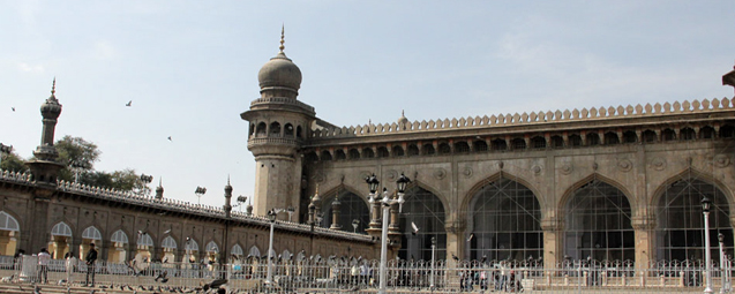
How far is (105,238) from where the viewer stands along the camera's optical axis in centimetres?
2286

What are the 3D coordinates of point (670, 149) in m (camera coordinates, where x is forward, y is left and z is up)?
(31.13, -11.53, -0.09)

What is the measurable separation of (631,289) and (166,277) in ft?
35.5

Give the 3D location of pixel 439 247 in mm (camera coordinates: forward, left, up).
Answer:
(35002, -3067, -4307)

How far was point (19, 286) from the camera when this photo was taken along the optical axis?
16098 millimetres

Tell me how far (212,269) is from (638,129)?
19207 millimetres

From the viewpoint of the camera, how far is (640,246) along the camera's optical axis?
30648mm

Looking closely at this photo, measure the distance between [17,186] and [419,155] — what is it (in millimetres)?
18830

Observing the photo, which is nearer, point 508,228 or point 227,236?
point 227,236

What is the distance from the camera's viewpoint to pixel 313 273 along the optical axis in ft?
61.2

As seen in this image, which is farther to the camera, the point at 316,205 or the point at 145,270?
the point at 316,205

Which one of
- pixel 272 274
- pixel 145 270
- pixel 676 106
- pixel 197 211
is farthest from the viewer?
pixel 676 106

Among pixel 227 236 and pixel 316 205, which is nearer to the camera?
pixel 227 236

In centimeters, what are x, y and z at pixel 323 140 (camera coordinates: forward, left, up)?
(3688, 199, 31)

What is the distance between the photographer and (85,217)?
876 inches

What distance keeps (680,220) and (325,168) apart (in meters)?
15.2

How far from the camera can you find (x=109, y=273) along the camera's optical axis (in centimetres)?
1863

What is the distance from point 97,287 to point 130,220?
7750 mm

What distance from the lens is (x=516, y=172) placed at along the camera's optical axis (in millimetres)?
33513

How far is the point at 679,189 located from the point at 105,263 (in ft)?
70.3

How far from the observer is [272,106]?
119ft

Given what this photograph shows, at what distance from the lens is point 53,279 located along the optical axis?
58.7ft

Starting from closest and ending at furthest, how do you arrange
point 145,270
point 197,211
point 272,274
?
point 272,274, point 145,270, point 197,211
